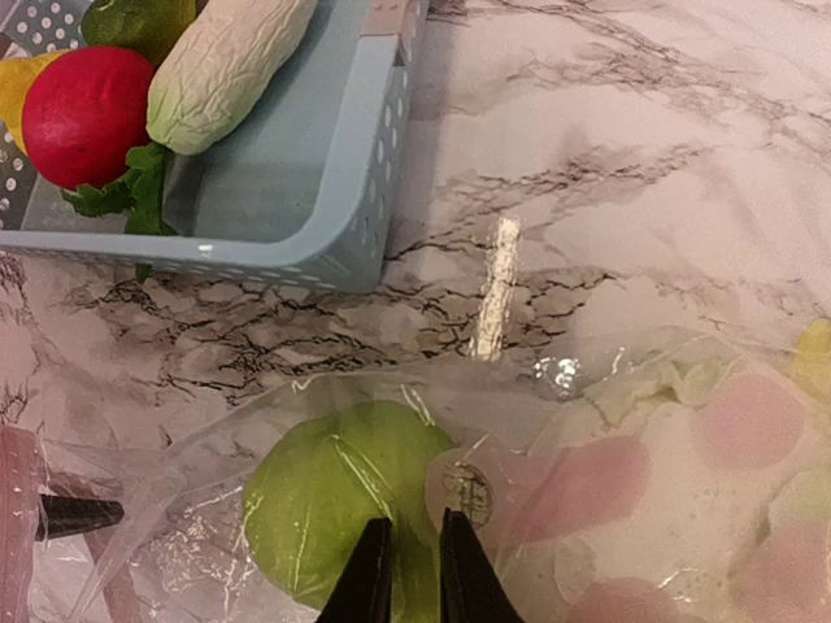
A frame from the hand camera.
Would advancing the gripper 8 cm along its pointing direction leave the fingertips short of the point level with the white ridged vegetable?
=> yes
Compared with the green fruit seen at column 351, row 467, is the white ridged vegetable farther from the camera or closer to it?
=> farther
Taking the red fruit seen at column 85, row 109 as the reference point, is the green fruit seen at column 351, row 467 to the right or to the left in the picture?
=> right
Which horizontal direction in the frame leads the green fruit seen at column 351, row 467 to the white ridged vegetable?
=> left
Relative to where the green fruit seen at column 351, row 467 is, is the red fruit seen at column 85, row 109 closer to the lens or farther from it?
=> farther
gripper needs to close in on the white ridged vegetable — up or down in the frame?
=> up
in the photo, does the green fruit seen at column 351, row 467 have to go down or up to get to the white ridged vegetable?
=> up
